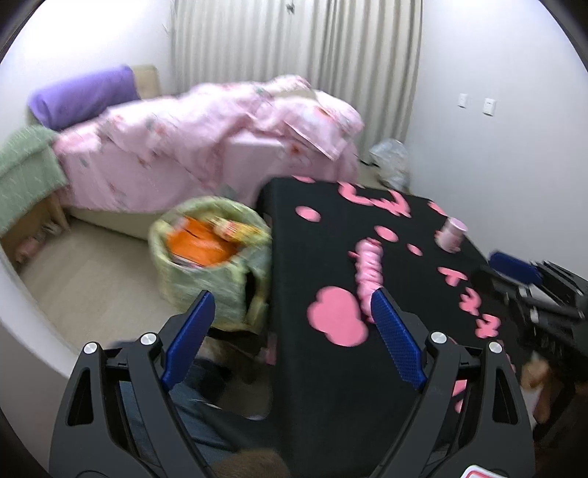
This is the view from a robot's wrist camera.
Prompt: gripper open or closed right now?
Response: It's open, with a clear gap between the blue-padded fingers.

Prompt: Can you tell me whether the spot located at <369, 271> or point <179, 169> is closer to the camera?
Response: the spot located at <369, 271>

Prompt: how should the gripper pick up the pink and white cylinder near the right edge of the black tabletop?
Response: Close the jaws gently around its sides and lift it straight up.

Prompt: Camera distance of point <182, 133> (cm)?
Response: 55.1 cm

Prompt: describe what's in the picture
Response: A wrist or handheld camera view of a bedroom, with a black and pink patterned table in front of the gripper, a lined bin beside it, and a bed with pink floral bedding behind.

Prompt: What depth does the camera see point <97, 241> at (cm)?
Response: 98.2 cm

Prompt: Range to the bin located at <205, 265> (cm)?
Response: 34.7 cm

